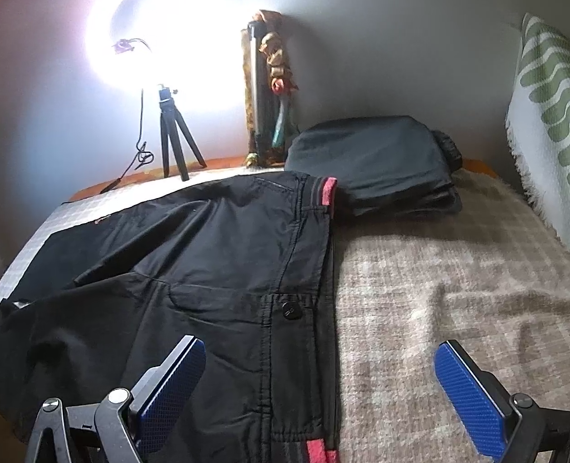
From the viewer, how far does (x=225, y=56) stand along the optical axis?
535 mm

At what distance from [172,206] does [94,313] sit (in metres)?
0.242

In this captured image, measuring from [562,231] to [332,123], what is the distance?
49.7 cm

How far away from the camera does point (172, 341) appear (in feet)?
0.856

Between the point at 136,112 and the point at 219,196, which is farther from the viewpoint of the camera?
the point at 136,112

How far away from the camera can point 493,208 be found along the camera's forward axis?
391 millimetres

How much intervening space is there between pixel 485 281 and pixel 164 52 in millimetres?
708

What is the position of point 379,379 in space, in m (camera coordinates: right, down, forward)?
(0.081, 0.130, 0.216)

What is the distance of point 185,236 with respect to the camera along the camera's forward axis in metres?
0.402

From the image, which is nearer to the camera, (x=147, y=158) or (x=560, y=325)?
(x=560, y=325)

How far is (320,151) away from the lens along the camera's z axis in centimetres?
46.2

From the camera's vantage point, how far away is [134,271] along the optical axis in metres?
0.341

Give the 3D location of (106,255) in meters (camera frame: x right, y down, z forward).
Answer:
(-0.275, 0.030, 0.374)

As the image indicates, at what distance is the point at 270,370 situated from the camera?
0.230 m

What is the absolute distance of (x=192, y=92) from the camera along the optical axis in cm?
59.0

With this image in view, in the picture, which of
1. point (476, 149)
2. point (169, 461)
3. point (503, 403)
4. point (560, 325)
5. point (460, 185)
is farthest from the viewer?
point (476, 149)

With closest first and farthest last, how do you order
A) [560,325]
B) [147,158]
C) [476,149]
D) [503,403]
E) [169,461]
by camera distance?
[503,403] → [169,461] → [560,325] → [476,149] → [147,158]

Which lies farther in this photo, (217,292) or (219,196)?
(219,196)

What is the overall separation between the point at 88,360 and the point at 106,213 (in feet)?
1.162

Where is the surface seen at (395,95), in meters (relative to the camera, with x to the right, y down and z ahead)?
(0.233, -0.307, 0.544)

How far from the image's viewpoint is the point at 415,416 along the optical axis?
0.182m

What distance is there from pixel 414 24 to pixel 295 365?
0.642 meters

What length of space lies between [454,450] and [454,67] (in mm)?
672
